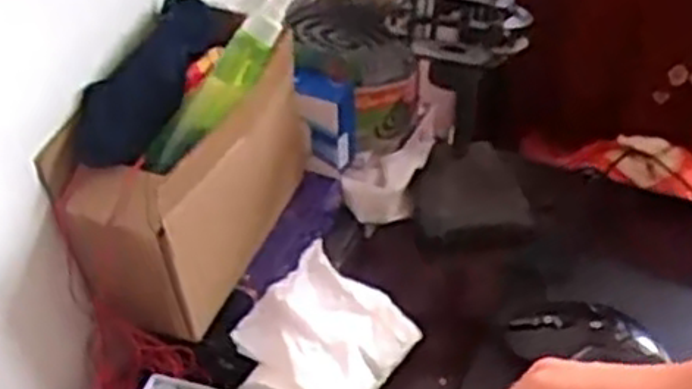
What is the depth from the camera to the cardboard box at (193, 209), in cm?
74.2
